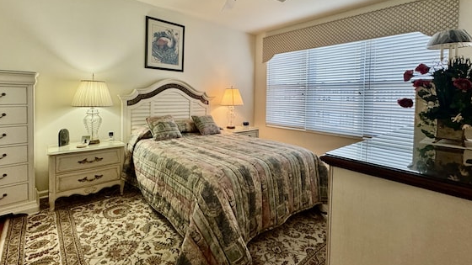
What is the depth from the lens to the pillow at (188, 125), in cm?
339.8
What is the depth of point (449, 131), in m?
1.122
